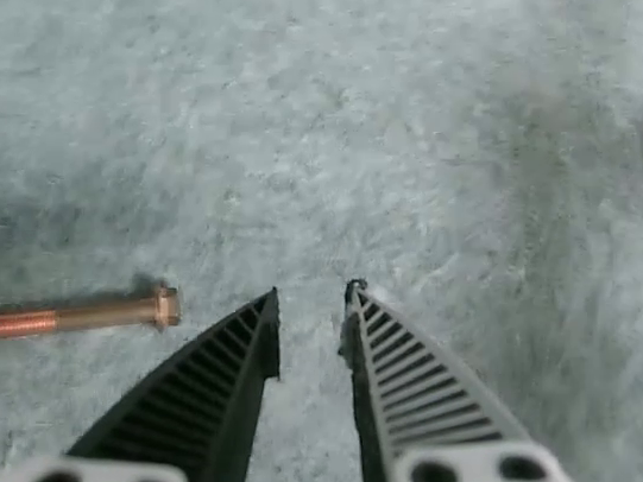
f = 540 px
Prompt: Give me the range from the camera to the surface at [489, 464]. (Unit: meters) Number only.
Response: 0.079

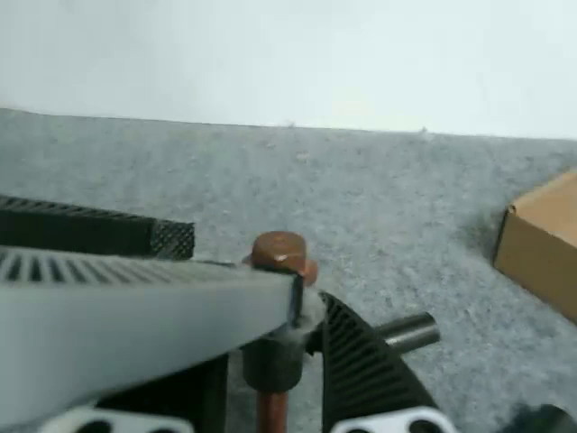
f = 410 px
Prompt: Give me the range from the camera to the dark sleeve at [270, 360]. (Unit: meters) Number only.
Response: 0.108

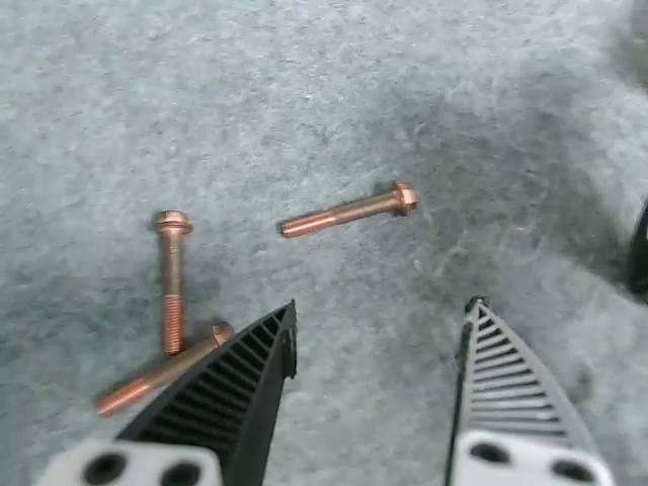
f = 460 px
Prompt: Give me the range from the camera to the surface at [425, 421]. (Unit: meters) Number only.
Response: 0.223

